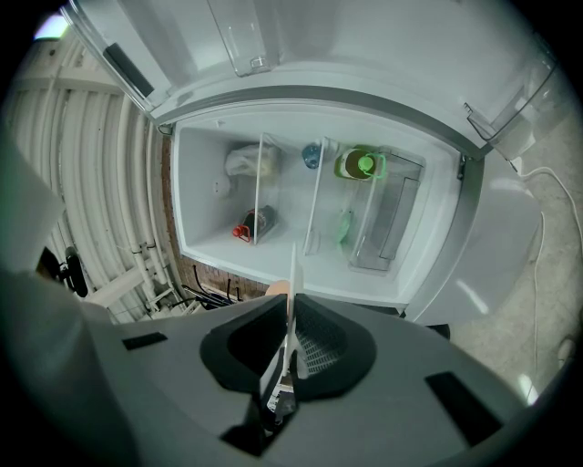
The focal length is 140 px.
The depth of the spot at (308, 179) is 674 mm.
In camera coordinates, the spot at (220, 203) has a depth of 573 mm.
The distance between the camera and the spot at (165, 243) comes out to 1396 mm.
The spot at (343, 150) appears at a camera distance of 451 mm.
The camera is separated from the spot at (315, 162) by 479 mm.
